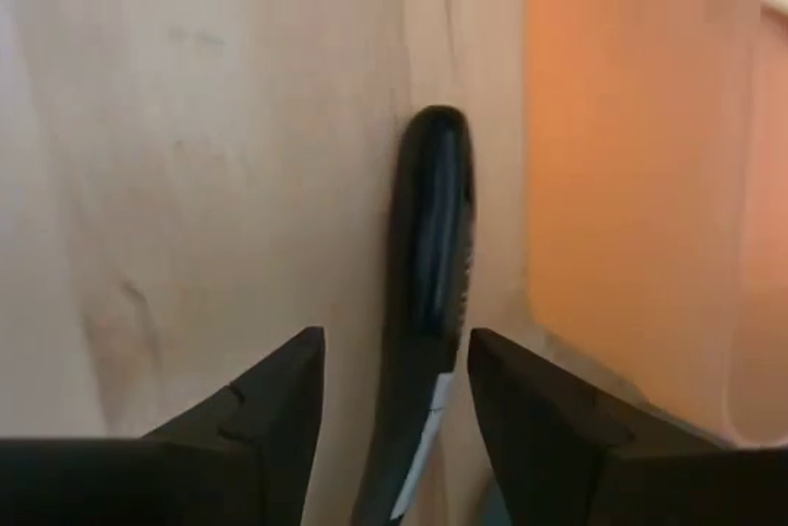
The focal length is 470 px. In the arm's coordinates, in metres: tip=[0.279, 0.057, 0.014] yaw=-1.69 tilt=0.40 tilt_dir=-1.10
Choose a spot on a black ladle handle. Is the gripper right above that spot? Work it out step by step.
Black ladle handle: at (429, 278)
Spot straight below the gripper: (379, 327)
Offset right in the image: about 0.010 m
Offset up in the image: about 0.013 m
Image right, in the arm's axes = (cos(yaw), sin(yaw)) = (cos(-1.69), sin(-1.69)) = (-0.119, -0.993)
Image up, in the arm's axes = (-sin(yaw), cos(yaw)) = (0.993, -0.119)
Move = offset right * image right + offset up * image up = 0.010 * (-0.119, -0.993) + 0.013 * (0.993, -0.119) = (0.012, -0.011) m
Target = tip + move = (0.279, 0.057) + (0.012, -0.011) = (0.291, 0.046) m
Length of the move = sqrt(0.012^2 + (-0.011)^2) = 0.016 m
Lined up (within 0.02 m)? 0.016 < 0.02, so yes
